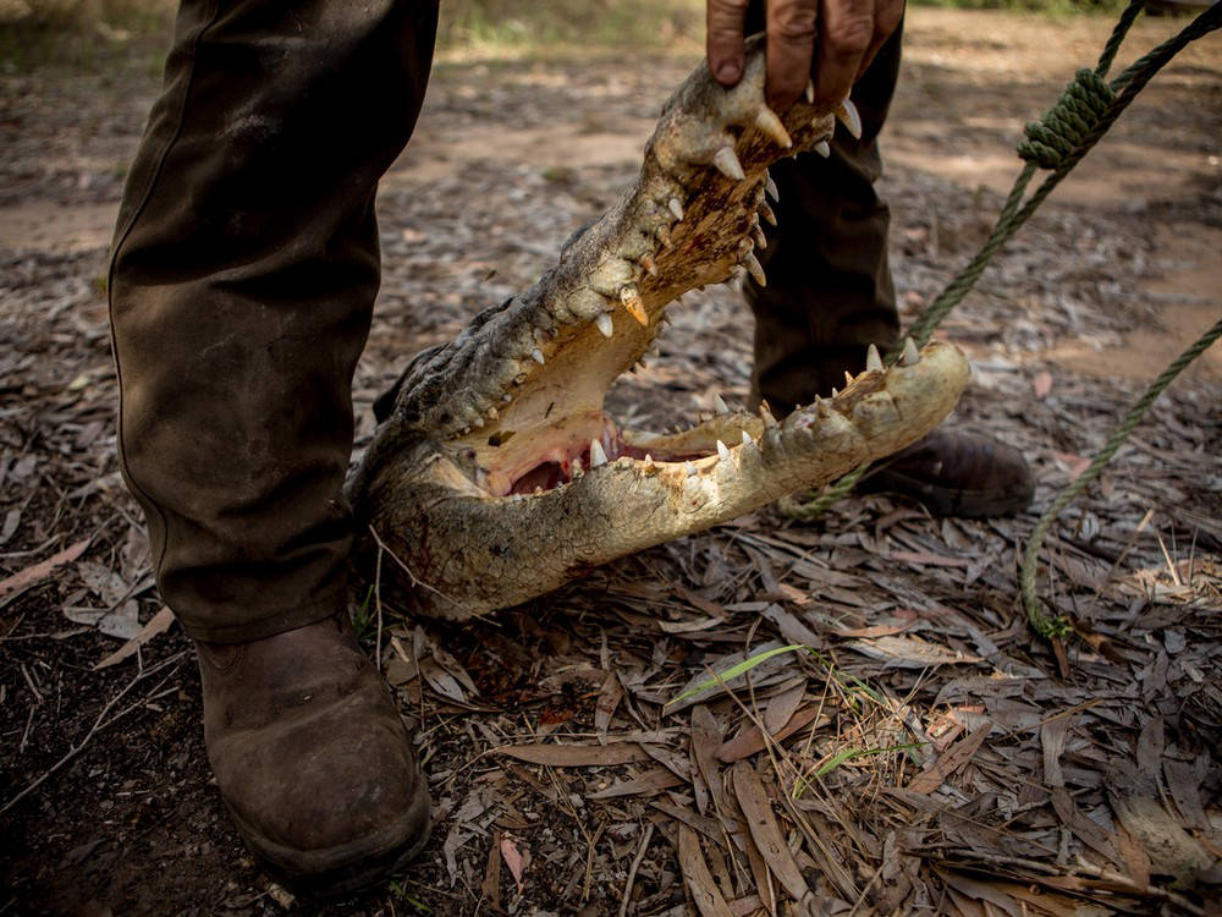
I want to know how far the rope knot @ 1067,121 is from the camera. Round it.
Roughly 66cm
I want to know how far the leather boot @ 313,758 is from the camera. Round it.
Roughly 57cm
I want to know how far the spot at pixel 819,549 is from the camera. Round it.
Roughly 82cm
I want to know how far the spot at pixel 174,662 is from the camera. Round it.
Roughly 69cm
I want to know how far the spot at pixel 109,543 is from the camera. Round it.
Roughly 80cm
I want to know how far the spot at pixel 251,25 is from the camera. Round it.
Roughly 53cm
